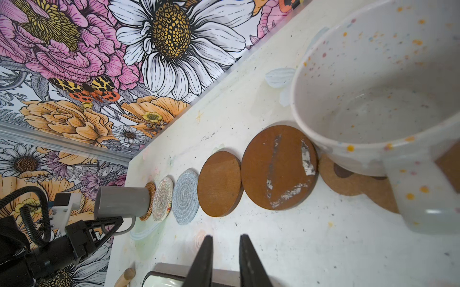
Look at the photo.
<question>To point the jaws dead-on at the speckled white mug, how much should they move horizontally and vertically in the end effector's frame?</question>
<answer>Needs 0.138 meters right and 0.072 meters up to point at the speckled white mug.</answer>
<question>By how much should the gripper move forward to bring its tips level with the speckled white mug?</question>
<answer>About 0.091 meters.</answer>
